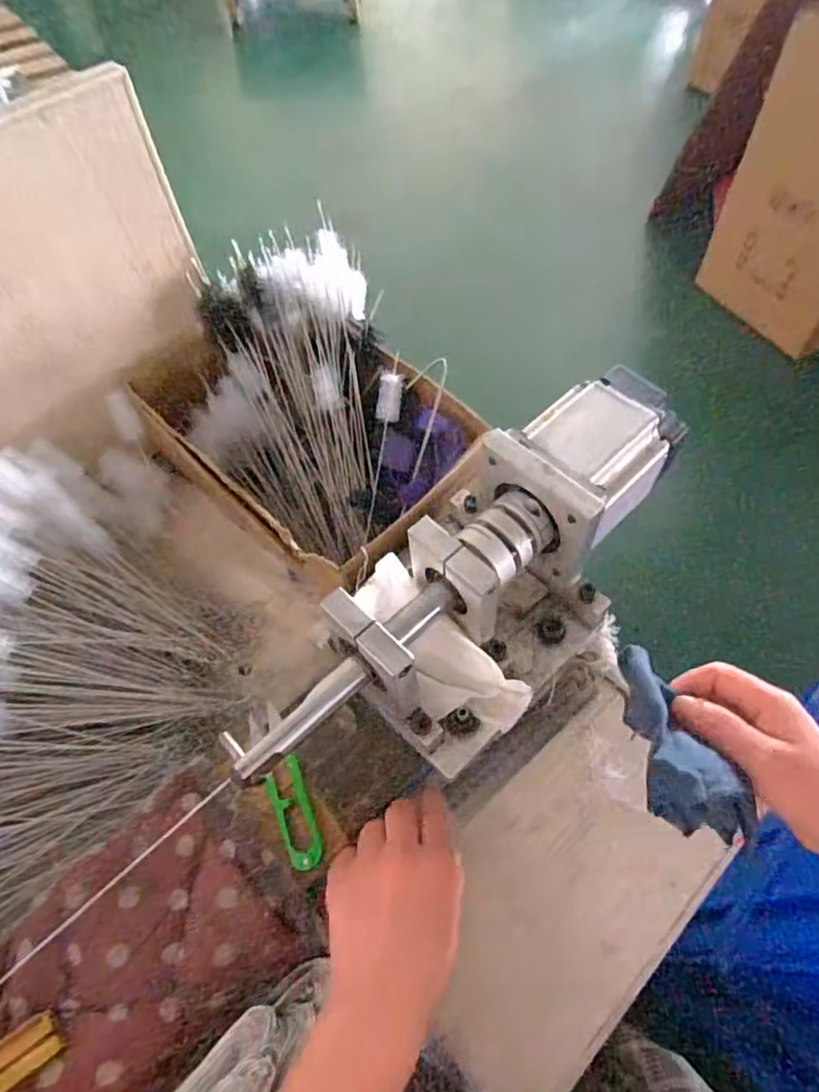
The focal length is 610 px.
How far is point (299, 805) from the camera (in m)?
0.393
